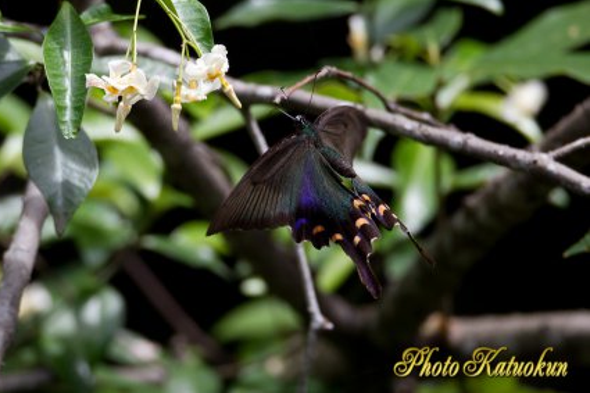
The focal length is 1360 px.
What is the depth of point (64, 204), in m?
0.472
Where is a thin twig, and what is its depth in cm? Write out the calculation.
Pixel: (365, 86)
Edge pixels: (306, 77), (446, 125)
Size in pixels = √((446 − 306)² + (125 − 77)²) = 148 px
Actual size ≈ 5.7 cm
Depth = focal length × actual size / size in pixels = 1360 × 5.7 / 148 = 52.4 cm
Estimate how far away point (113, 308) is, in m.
0.722
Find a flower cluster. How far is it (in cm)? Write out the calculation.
Pixel: (183, 86)
Edge pixels: (86, 86), (225, 77)
Size in pixels = √((225 − 86)² + (86 − 77)²) = 139 px
Actual size ≈ 4.6 cm
Depth = focal length × actual size / size in pixels = 1360 × 4.6 / 139 = 45.0 cm
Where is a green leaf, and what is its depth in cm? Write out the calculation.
Pixel: (285, 9)
Edge pixels: (215, 21), (357, 3)
Size in pixels = √((357 − 215)² + (21 − 3)²) = 143 px
Actual size ≈ 7.4 cm
Depth = focal length × actual size / size in pixels = 1360 × 7.4 / 143 = 70.4 cm
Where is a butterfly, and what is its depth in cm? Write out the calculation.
Pixel: (315, 192)
Edge pixels: (251, 167), (429, 258)
Size in pixels = √((429 − 251)² + (258 − 167)²) = 200 px
Actual size ≈ 7.1 cm
Depth = focal length × actual size / size in pixels = 1360 × 7.1 / 200 = 48.3 cm
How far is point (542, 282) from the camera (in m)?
0.941
